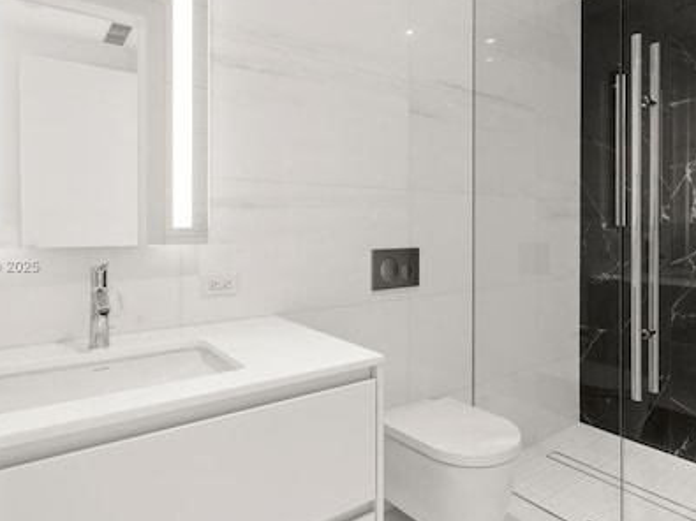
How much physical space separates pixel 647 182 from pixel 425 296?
0.99m

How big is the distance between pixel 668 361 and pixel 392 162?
1.51 m

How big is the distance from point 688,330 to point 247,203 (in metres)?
1.97

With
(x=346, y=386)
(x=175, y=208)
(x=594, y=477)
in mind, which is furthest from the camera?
(x=594, y=477)

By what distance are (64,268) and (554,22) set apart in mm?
1956

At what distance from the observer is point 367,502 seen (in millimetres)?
1121

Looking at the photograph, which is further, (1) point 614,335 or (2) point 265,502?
(1) point 614,335

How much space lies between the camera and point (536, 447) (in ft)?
6.80

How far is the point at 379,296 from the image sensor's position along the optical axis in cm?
185

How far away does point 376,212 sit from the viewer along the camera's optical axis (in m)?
1.84

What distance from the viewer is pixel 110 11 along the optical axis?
131cm

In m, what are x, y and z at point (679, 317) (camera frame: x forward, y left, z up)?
(2.15, -1.46, -0.25)

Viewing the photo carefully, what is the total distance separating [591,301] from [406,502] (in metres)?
1.11

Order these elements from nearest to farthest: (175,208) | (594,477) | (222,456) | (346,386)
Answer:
(222,456) → (346,386) → (175,208) → (594,477)

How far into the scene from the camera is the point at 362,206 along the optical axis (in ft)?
5.90

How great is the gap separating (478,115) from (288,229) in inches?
40.5

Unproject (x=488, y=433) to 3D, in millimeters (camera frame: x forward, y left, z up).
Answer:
(1614, -461, -565)

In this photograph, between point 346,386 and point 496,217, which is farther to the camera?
point 496,217

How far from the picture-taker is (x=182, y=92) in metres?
1.40

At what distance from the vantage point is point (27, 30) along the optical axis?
120cm

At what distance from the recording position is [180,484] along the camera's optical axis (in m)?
0.87

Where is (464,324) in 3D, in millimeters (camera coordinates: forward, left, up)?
(2123, -498, -275)
